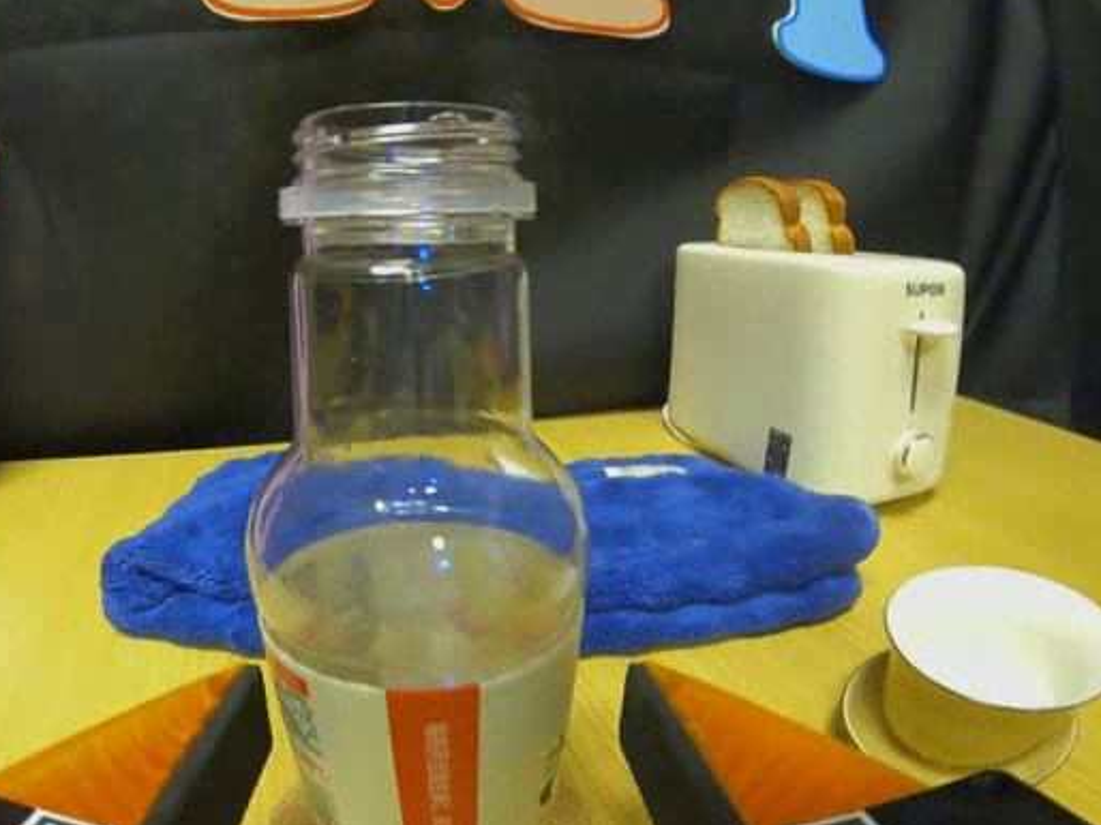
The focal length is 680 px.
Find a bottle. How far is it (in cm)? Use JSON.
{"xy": [420, 521], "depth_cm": 9.3}
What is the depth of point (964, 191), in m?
0.557
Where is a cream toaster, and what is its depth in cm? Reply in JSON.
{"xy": [810, 393], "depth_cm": 32.9}
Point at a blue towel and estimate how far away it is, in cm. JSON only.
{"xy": [725, 549], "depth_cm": 25.5}
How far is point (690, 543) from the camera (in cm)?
26.7
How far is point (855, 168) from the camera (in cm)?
52.9
